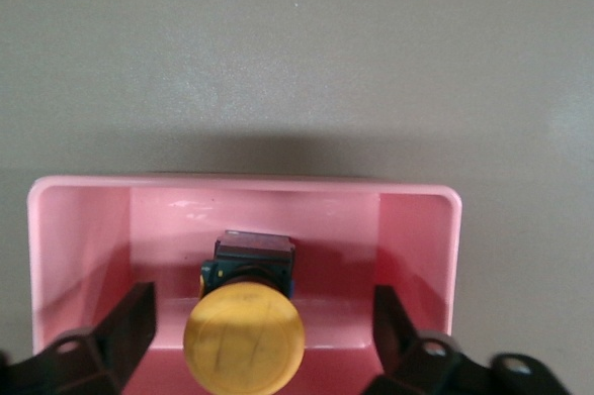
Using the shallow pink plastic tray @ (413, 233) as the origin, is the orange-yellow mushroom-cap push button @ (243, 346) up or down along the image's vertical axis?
down
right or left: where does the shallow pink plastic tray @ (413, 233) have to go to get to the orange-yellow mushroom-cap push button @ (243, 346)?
left
